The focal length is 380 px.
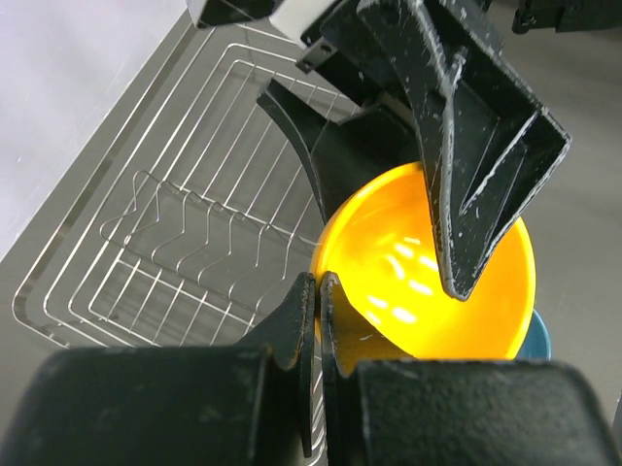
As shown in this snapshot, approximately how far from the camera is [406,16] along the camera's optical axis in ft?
0.394

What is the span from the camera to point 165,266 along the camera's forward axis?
0.451m

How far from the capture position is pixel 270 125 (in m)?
0.494

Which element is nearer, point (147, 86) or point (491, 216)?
point (491, 216)

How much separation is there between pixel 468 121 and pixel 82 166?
20.19 inches

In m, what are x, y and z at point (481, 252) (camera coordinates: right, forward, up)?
(0.068, 0.155, -0.008)

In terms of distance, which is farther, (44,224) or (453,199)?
(44,224)

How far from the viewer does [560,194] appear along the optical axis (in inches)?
17.62

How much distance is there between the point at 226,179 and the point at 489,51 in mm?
384

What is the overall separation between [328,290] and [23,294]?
497 mm

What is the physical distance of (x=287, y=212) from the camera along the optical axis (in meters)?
0.461

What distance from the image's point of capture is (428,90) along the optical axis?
13.3 centimetres

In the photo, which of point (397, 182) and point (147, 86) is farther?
point (147, 86)

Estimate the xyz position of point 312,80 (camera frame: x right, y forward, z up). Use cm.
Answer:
(-0.5, 51.3, 20.8)

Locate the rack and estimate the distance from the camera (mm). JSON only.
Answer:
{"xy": [175, 263], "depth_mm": 453}

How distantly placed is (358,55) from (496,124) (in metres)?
0.066

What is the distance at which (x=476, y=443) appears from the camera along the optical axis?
0.029 m

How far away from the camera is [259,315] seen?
1.409 feet
